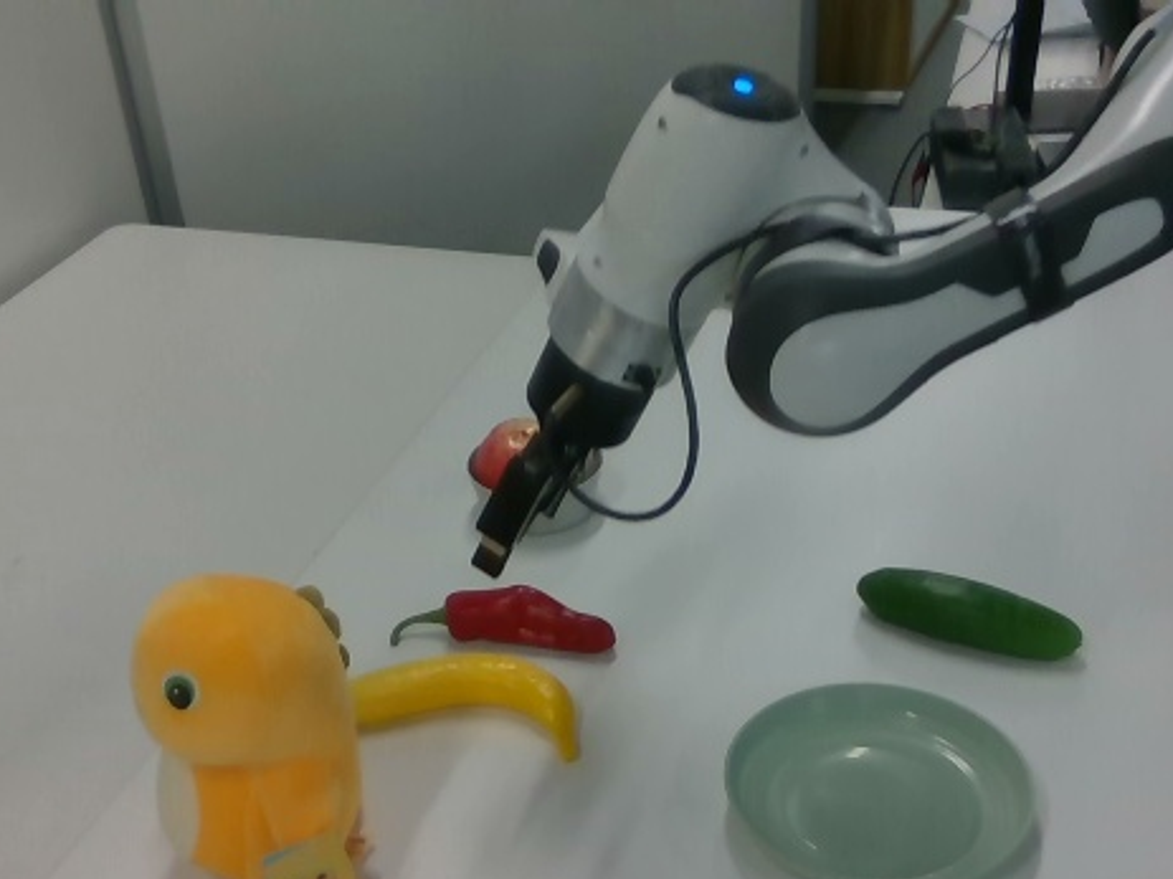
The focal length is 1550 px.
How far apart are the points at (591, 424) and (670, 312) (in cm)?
9.4
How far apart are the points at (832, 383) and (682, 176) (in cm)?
14.2
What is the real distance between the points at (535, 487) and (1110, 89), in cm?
38.6
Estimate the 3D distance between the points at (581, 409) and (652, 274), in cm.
10.4
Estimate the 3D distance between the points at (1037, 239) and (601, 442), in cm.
29.5
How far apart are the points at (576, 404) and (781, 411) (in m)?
0.157
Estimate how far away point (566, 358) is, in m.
0.946
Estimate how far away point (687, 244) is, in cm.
86.2
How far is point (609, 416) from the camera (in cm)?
95.4
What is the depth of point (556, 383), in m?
0.950
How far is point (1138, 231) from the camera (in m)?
0.779
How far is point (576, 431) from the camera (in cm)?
96.0
